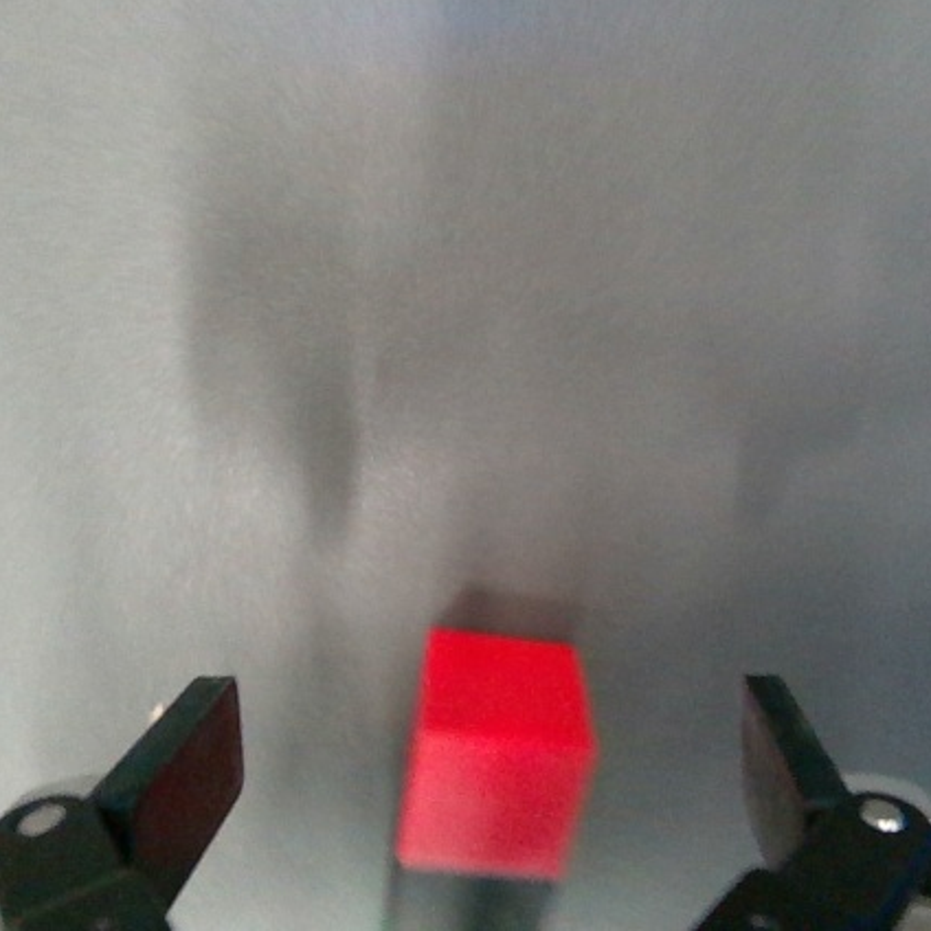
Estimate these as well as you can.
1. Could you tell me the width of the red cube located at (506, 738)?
About 3.4 centimetres
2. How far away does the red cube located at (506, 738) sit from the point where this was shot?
About 15.8 centimetres
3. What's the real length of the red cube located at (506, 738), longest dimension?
About 4.8 centimetres
